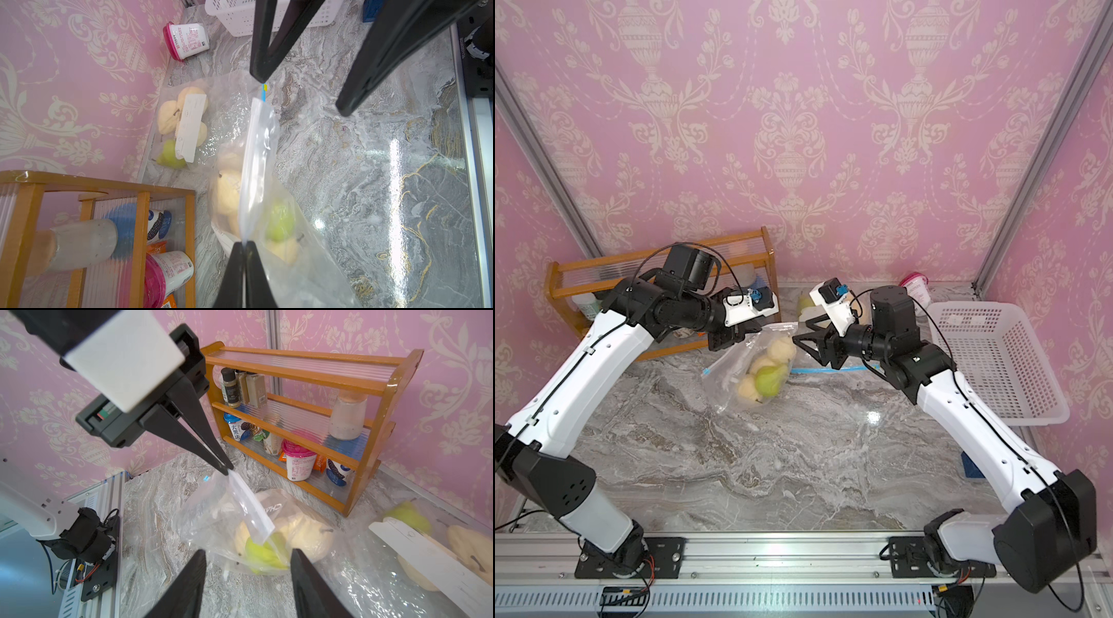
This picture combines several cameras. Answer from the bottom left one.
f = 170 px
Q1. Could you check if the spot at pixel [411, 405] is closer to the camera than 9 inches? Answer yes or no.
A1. No.

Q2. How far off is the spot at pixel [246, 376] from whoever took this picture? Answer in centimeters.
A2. 49.3 centimeters.

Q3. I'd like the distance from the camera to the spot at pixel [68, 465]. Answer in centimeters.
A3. 59.4 centimeters.

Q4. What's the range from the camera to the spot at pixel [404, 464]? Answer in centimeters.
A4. 45.6 centimeters.

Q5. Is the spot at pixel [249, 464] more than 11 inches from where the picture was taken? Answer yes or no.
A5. Yes.

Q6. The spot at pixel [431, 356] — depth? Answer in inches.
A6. 12.9 inches.

